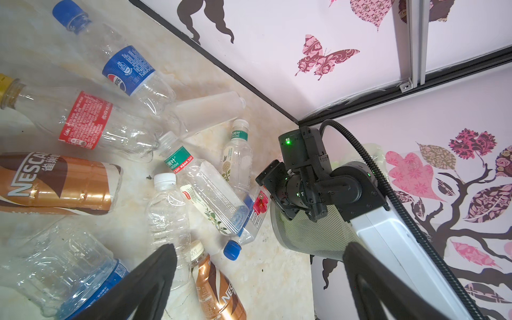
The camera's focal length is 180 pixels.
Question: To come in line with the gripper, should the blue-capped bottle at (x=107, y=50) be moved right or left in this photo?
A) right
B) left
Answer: A

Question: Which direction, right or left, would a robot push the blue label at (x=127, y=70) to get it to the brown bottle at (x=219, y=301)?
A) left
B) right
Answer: B

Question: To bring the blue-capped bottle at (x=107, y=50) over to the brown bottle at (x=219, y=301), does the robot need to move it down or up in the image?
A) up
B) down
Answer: B

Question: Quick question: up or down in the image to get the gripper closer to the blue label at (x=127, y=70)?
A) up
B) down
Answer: A

